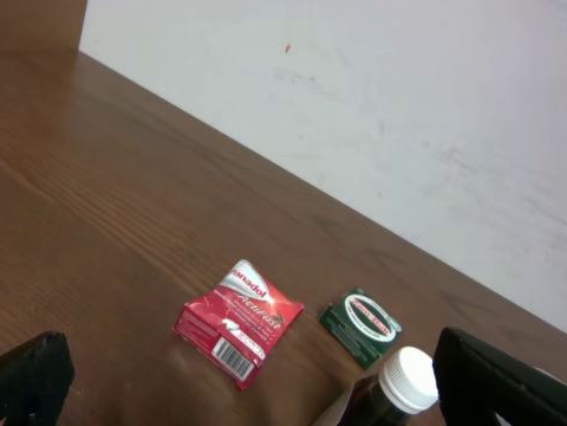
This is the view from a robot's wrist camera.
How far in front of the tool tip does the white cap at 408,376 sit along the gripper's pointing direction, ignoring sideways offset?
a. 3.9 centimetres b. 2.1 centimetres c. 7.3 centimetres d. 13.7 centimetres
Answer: c
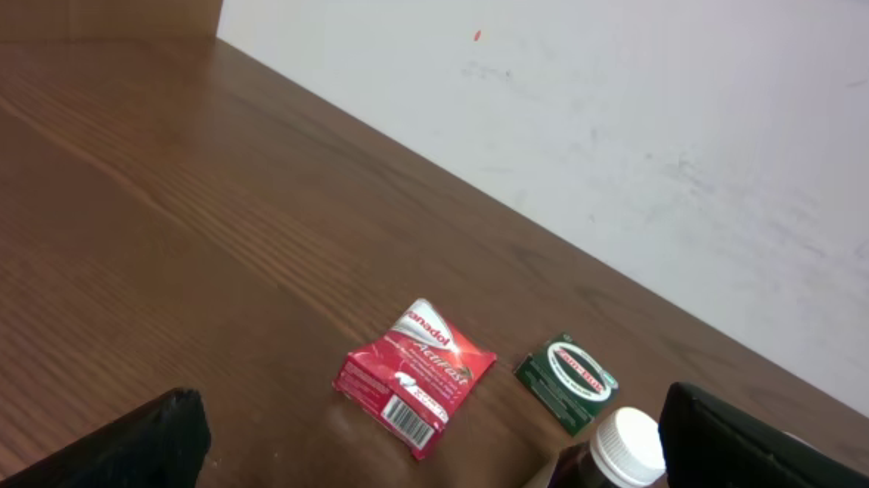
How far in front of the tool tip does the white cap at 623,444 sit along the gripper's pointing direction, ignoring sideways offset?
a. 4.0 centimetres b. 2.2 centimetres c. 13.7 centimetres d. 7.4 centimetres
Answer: d
